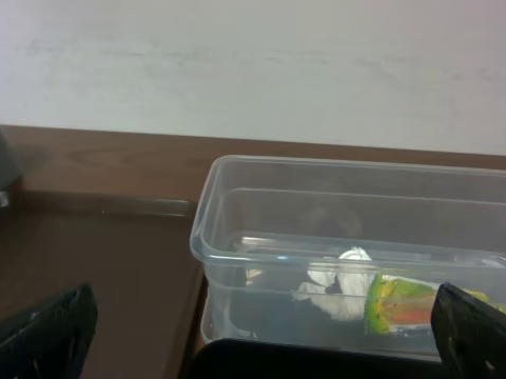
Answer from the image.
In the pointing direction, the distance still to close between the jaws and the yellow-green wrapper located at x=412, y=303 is 4.9in.
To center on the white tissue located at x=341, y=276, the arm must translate right.
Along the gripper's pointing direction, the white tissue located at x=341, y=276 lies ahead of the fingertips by 4.5in.
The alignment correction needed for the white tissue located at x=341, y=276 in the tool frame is 2.2in to the right and 3.1in down.
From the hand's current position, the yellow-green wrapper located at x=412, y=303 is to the right.
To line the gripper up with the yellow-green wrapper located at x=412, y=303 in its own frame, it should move 4.5in to the right and 4.4in down.
